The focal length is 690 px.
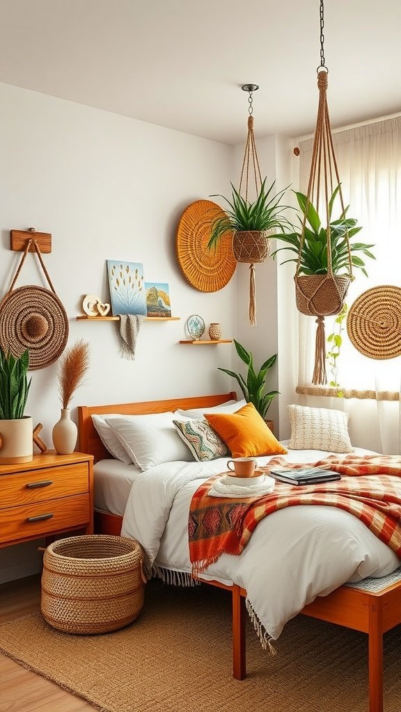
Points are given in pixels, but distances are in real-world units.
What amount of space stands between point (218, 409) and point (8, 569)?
1657mm

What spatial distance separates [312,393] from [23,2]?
312 cm

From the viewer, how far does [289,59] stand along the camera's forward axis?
363cm

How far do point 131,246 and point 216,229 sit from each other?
2.23 feet

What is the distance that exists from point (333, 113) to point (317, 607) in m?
3.25

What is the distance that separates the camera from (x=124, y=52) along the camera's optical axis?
3486 millimetres

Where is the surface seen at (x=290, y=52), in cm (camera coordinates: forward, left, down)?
(354, -47, -157)

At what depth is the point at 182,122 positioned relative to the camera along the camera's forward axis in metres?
4.66

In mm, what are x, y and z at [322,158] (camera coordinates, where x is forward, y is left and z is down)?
(4473, -798, -1288)

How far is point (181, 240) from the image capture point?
15.8ft

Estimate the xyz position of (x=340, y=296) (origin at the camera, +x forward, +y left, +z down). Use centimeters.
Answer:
(290, -59, -25)

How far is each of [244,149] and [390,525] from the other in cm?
337

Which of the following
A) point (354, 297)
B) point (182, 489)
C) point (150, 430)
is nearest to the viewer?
point (182, 489)

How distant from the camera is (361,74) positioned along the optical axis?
12.6 ft

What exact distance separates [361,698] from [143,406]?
238 cm

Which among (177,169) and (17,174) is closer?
(17,174)

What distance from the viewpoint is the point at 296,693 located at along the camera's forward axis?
8.59ft

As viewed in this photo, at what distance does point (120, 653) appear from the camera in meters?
2.96

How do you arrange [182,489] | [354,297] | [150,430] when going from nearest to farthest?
[182,489], [150,430], [354,297]

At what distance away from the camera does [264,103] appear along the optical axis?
4.31 m

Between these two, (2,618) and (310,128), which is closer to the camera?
(2,618)

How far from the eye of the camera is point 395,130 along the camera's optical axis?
448 cm
